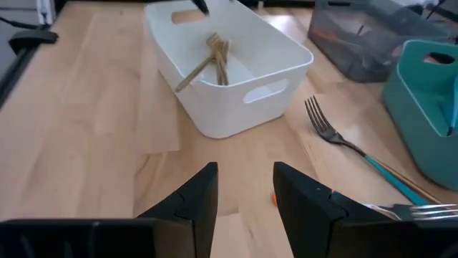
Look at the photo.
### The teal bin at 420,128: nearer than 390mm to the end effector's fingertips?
yes

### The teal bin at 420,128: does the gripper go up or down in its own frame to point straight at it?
Down.

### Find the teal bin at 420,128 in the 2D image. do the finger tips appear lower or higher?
Lower.

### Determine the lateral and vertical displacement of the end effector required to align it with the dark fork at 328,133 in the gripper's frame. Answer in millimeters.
115mm right, 49mm down.

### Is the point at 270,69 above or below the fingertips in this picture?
Above.

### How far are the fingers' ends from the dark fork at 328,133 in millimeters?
Roughly 213mm.

